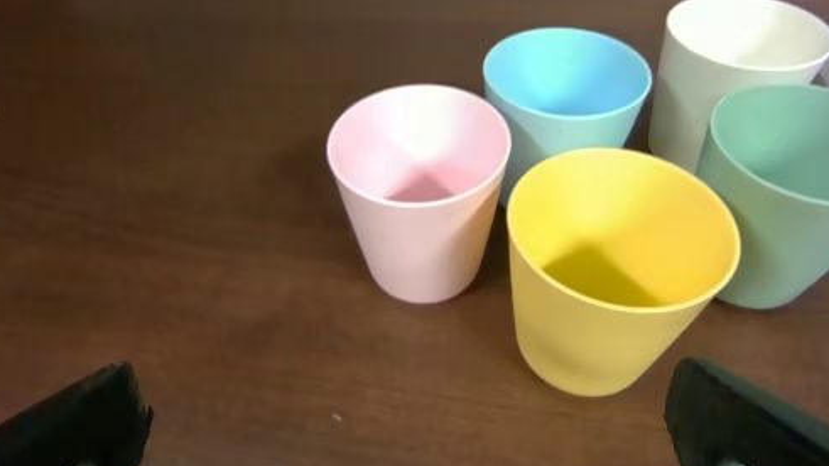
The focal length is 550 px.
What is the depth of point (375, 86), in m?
0.407
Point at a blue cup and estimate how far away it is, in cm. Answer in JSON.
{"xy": [566, 75], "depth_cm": 29.3}
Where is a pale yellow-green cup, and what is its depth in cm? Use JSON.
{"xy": [622, 227], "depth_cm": 23.2}
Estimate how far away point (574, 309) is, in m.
0.175
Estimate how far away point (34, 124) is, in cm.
39.9
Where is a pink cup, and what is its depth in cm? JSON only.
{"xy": [419, 140], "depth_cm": 26.6}
